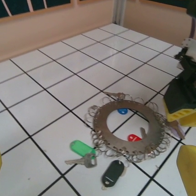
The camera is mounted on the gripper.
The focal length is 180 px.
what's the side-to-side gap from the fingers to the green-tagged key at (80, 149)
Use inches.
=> 0.5 left
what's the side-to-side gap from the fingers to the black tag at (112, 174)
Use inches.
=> 1.5 right
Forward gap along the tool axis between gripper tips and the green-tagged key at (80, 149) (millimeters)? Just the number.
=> 166
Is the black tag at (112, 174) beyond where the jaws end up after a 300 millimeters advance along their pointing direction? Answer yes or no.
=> no
